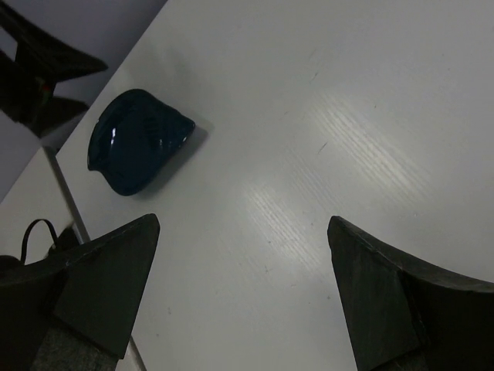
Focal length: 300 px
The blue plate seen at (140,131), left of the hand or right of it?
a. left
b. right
a
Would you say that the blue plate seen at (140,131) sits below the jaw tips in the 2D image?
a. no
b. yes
a
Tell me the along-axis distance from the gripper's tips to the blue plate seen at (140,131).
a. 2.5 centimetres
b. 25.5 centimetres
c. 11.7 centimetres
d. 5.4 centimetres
b
